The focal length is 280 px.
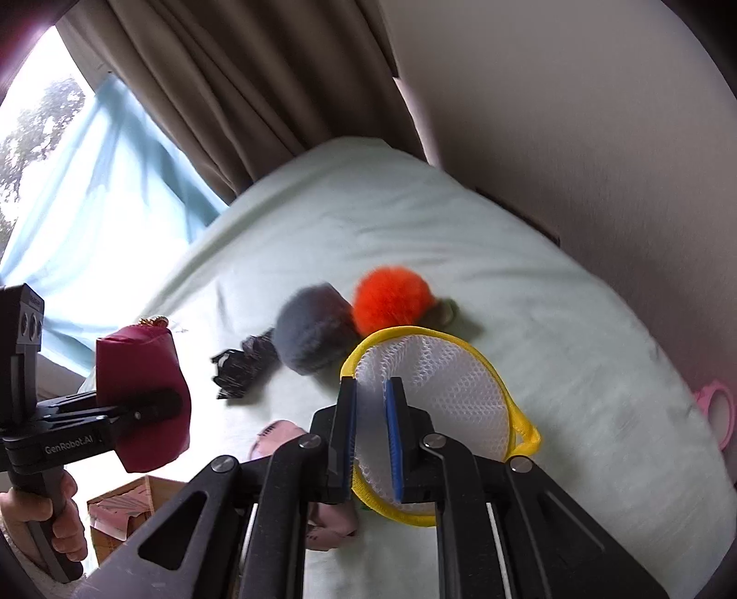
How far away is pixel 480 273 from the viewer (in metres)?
0.266

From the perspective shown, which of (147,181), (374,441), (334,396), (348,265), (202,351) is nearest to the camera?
(374,441)

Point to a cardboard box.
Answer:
(125, 512)

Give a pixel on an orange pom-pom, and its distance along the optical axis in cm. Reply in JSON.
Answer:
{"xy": [391, 303], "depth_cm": 22.6}

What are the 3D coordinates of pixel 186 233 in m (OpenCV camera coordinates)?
(-0.591, -0.263, 0.759)

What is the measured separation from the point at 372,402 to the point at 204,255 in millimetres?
511

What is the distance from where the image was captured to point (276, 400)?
0.294 meters

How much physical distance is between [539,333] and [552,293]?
0.141 ft

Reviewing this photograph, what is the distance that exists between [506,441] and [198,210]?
3.109ft

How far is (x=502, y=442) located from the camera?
0.426 feet

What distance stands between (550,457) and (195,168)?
0.775 m

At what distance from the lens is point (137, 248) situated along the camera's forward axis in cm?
67.8

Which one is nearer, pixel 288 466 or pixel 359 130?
pixel 288 466

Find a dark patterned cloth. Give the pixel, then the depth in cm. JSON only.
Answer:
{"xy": [239, 368], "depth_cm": 30.0}

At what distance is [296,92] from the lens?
0.493 m

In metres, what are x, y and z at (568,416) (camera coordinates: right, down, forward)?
(0.157, 0.080, 0.170)

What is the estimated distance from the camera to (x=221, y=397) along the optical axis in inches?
12.42

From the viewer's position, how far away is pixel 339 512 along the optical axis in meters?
0.195

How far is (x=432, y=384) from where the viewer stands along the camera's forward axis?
0.144 metres

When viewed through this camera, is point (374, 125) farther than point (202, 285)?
Yes
